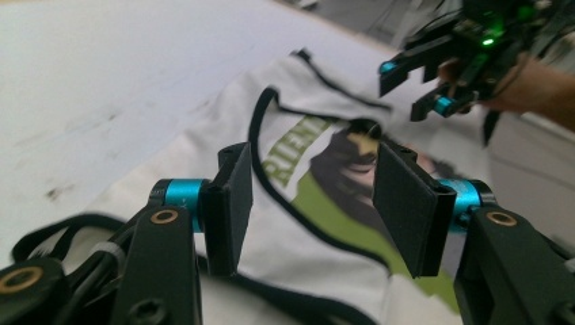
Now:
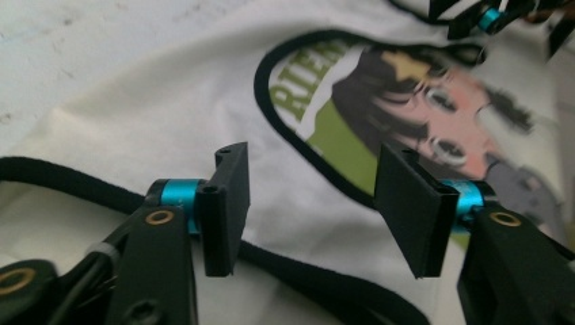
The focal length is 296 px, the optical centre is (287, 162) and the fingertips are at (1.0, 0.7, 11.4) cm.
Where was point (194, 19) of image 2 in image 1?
[203, 112]
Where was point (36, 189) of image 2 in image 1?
[98, 233]
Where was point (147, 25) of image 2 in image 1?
[169, 117]
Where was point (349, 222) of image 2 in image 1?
[323, 261]
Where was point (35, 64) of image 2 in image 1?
[90, 149]
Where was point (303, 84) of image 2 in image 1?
[287, 159]
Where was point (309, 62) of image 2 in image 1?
[292, 143]
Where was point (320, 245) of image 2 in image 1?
[301, 278]
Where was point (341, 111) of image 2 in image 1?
[317, 180]
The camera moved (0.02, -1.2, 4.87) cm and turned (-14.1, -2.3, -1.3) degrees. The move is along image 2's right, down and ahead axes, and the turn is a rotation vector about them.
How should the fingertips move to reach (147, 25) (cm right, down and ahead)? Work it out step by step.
Same point in image 1: (169, 117)
Lens distortion: small
With the camera's turn undone = (169, 117) rotated by (14.1, 2.3, 1.3) degrees = (177, 36)
Shift in x = 177 − 147 = 30 px
Pixels from centre = 177 − 287 = -110 px
Depth = (focal length × move right − pixels from centre × move ahead) ÷ shift = (296 × 0.02 − (-110) × 4.87) ÷ 30 = (5.92 − (-535.7)) ÷ 30 = 541.62 ÷ 30 = 18.1 cm
Right of the camera ≈ -8.7 cm
Down from the camera ≈ -8.5 cm
Offset = (right, down, depth) − fingertips = (-8.7, -8.5, 18.1) − (1.0, 0.7, 11.4) = (-9.7, -9.2, 6.7) cm
Between the fingers? no
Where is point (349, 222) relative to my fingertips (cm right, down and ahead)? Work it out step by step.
Same point in image 1: (323, 261)
Lens distortion: small
With the camera's turn undone = (323, 261) rotated by (14.1, 2.3, 1.3) degrees = (332, 186)
Shift in y = 186 − 222 = -36 px
Pixels from centre = 186 − 162 = 24 px
Depth = (focal length × move down − pixels from centre × move ahead) ÷ shift = (296 × (-1.2) − 24 × 4.87) ÷ (-36) = (-355.2 − 116.88) ÷ (-36) = -472.08 ÷ (-36) = 13.1 cm
Right of the camera = (x − centre x) × depth ÷ focal length = (349 − 287) × 13.1 ÷ 296 = 2.7 cm
Down from the camera = (y − centre y) × depth ÷ focal length = (222 − 162) × 13.1 ÷ 296 = 2.7 cm
Offset = (right, down, depth) − fingertips = (2.7, 2.7, 13.1) − (1.0, 0.7, 11.4) = (1.7, 2.0, 1.7) cm
Between the fingers? no
